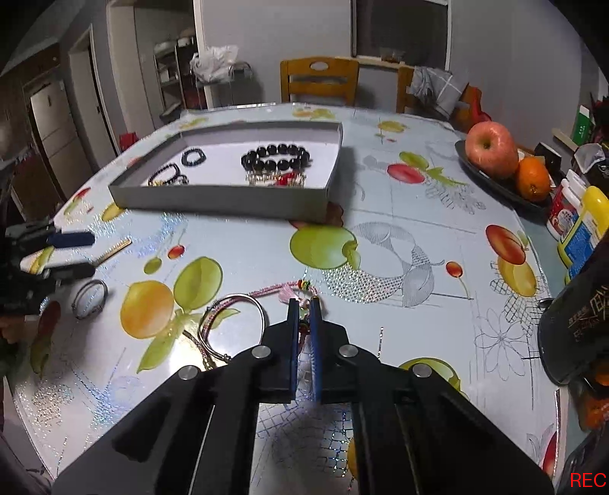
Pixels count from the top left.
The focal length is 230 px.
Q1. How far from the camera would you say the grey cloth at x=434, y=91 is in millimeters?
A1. ~757mm.

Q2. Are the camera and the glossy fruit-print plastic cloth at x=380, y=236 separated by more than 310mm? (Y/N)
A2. N.

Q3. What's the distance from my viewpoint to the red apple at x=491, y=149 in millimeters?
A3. ~216mm.

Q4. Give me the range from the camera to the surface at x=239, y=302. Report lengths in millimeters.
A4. ~155mm.

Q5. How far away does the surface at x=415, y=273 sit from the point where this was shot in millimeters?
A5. ~165mm.

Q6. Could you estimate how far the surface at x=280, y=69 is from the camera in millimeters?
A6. ~960mm.

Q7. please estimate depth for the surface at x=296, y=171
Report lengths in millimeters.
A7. ~269mm.

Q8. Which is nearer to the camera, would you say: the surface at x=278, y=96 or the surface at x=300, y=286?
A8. The surface at x=300, y=286.

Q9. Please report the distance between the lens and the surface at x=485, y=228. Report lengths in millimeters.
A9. ~198mm.

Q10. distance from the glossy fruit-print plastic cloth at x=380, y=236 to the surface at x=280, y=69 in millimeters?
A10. ~1224mm.

